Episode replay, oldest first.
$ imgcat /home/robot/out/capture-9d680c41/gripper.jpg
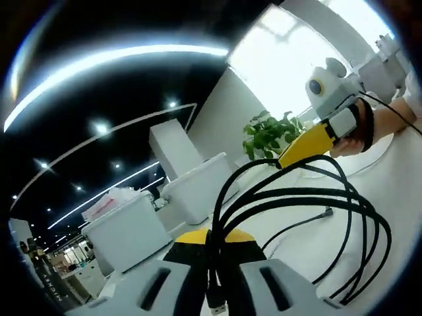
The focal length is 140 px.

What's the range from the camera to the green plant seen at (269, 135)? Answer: around 760 millimeters
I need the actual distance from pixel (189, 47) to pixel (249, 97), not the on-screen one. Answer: around 1529 millimeters
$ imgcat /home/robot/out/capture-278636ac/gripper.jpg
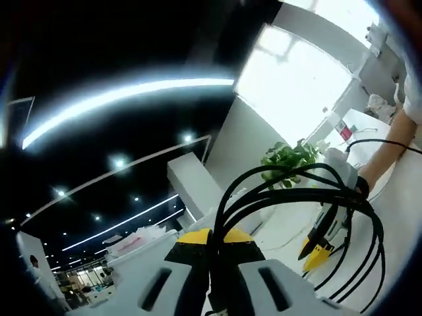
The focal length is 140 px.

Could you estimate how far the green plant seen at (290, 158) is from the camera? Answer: around 761 millimeters
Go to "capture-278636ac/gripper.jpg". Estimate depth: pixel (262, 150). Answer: around 2896 millimeters
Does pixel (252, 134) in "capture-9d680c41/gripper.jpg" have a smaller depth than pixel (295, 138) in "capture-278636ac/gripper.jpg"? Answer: yes
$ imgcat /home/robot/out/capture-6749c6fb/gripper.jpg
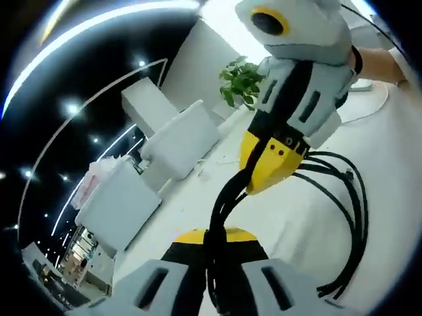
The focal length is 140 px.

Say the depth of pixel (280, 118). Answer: around 98 millimeters
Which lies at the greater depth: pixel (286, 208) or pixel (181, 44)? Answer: pixel (181, 44)
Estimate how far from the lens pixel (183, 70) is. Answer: around 2928 millimeters
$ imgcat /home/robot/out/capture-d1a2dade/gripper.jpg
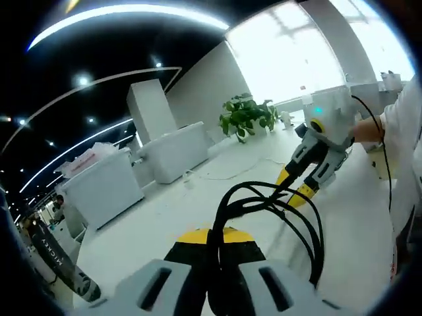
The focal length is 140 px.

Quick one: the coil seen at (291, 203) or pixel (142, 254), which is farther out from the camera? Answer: pixel (142, 254)
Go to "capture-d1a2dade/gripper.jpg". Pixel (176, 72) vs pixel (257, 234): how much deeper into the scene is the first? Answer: around 2965 millimeters
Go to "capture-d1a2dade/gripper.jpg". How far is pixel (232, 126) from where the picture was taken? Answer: around 986 millimeters
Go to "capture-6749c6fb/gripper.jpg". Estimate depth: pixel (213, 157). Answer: around 596 millimeters
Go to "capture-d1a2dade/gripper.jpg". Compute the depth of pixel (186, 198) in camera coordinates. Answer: around 464 millimeters
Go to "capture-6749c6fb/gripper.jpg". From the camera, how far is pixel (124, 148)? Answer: around 4479 millimeters
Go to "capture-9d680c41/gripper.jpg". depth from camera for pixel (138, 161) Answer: around 4257 millimeters
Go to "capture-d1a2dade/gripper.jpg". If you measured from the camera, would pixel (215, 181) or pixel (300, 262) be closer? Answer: pixel (300, 262)
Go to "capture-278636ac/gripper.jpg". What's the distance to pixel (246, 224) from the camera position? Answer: around 712 millimeters
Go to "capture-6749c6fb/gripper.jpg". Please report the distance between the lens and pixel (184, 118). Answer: around 638 millimeters
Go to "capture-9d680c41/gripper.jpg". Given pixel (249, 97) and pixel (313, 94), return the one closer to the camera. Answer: pixel (313, 94)
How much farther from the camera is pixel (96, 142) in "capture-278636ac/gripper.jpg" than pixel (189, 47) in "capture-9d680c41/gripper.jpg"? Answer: 255 millimeters
